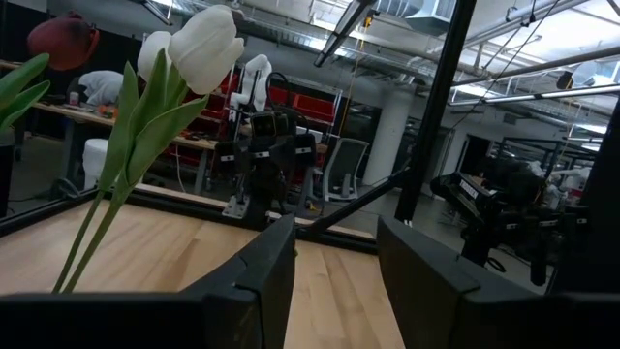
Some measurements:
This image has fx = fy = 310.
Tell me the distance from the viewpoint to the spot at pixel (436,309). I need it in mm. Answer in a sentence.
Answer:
Its depth is about 67 millimetres.
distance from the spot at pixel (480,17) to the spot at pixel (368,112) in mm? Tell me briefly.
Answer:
Close to 1889 millimetres.
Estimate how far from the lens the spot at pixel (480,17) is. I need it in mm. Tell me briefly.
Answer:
Maybe 3717 millimetres.
